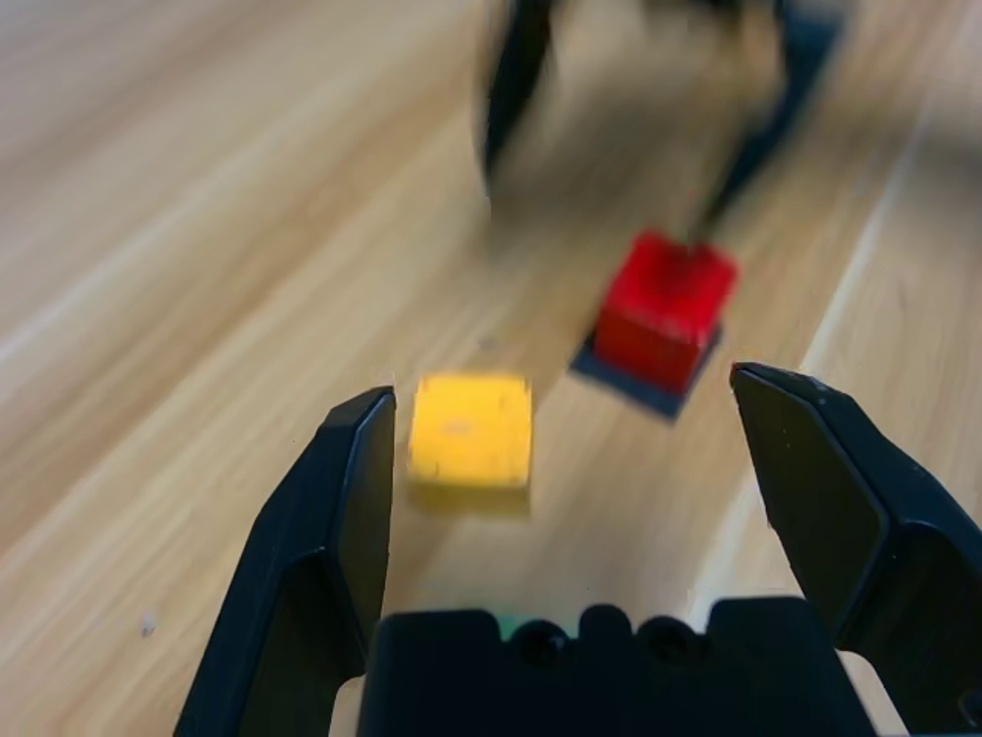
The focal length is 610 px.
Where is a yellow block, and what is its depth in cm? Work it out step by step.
Location: (471, 421)
Edges: (468, 510), (473, 375)
Size in pixels = sqrt((473 - 468)^2 + (510 - 375)^2) = 135 px
True size ≈ 4.8 cm
Distance from the camera = focal length * true size / size in pixels = 610 * 4.8 / 135 = 21.7 cm
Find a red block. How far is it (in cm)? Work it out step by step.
Location: (666, 298)
Edges: (633, 375), (688, 252)
Size in pixels = sqrt((688 - 633)^2 + (375 - 252)^2) = 135 px
True size ≈ 5.3 cm
Distance from the camera = focal length * true size / size in pixels = 610 * 5.3 / 135 = 23.9 cm
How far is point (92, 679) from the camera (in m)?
0.20
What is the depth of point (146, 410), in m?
0.25
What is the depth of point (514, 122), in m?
0.22
